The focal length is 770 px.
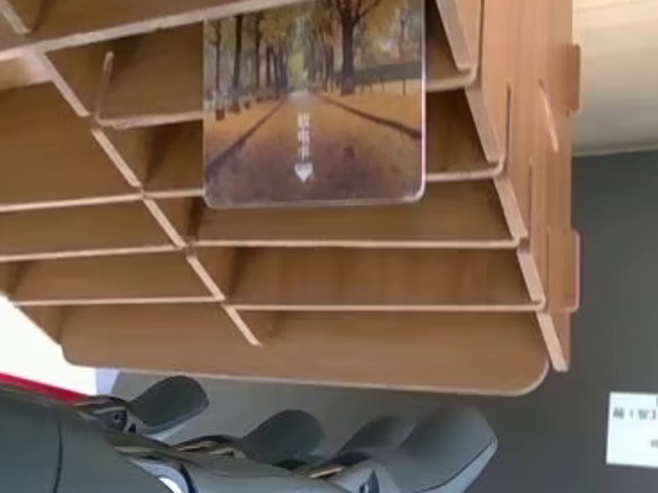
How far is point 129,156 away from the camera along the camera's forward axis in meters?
0.218

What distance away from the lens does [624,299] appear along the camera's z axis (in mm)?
343

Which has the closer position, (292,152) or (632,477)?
(292,152)

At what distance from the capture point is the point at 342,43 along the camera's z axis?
18.2 centimetres

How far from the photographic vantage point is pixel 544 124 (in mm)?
226

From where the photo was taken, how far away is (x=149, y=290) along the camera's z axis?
26.7 centimetres

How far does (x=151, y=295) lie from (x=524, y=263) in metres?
0.130

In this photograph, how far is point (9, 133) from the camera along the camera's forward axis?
0.257 m

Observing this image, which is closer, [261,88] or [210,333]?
[261,88]

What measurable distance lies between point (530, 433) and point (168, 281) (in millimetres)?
168

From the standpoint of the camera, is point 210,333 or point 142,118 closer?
point 142,118

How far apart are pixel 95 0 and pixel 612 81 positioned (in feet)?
0.763

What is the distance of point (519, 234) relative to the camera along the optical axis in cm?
20.0

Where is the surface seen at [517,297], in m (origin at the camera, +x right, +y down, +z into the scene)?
(0.053, 0.014, 0.219)

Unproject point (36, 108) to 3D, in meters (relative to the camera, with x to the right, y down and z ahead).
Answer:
(-0.099, -0.047, 0.257)

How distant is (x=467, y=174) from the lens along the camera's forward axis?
0.610ft

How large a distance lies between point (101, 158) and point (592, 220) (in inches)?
9.20

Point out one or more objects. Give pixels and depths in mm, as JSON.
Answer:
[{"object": "tree-avenue room key", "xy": [315, 95], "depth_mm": 186}]
